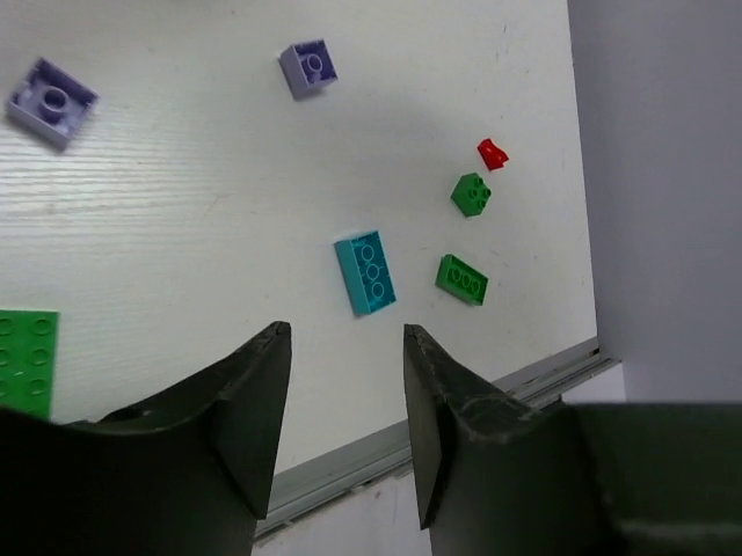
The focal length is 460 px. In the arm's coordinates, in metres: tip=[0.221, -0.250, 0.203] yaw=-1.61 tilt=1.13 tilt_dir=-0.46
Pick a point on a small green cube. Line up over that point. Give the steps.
Small green cube: at (470, 196)
Spot straight below the gripper: (161, 326)
Gap right in the image ≈ 0.283 m
Gap up in the image ≈ 0.131 m
Image right, in the arm's axes = (cos(yaw), sin(yaw)) = (cos(-1.61), sin(-1.61)) = (-0.039, -0.999)
Image up, in the arm's axes = (-sin(yaw), cos(yaw)) = (0.999, -0.039)
Move = gap right × image right + gap up × image up = 0.283 × (-0.039, -0.999) + 0.131 × (0.999, -0.039) = (0.120, -0.288) m
Target = tip + move = (0.221, -0.250) + (0.120, -0.288) = (0.341, -0.538) m
Distance to move = √(0.120² + (-0.288)²) = 0.312 m
Lined up already (within 0.02 m)? 0.312 ≥ 0.02, so no
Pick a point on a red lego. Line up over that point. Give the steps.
Red lego: at (493, 155)
Spot straight below the gripper: (161, 326)
Gap right in the image ≈ 0.333 m
Gap up in the image ≈ 0.187 m
Image right, in the arm's axes = (cos(yaw), sin(yaw)) = (cos(-1.61), sin(-1.61)) = (-0.039, -0.999)
Image up, in the arm's axes = (-sin(yaw), cos(yaw)) = (0.999, -0.039)
Move = gap right × image right + gap up × image up = 0.333 × (-0.039, -0.999) + 0.187 × (0.999, -0.039) = (0.174, -0.340) m
Target = tip + move = (0.221, -0.250) + (0.174, -0.340) = (0.395, -0.590) m
Distance to move = √(0.174² + (-0.340)²) = 0.382 m
Lined up already (within 0.02 m)? 0.382 ≥ 0.02, so no
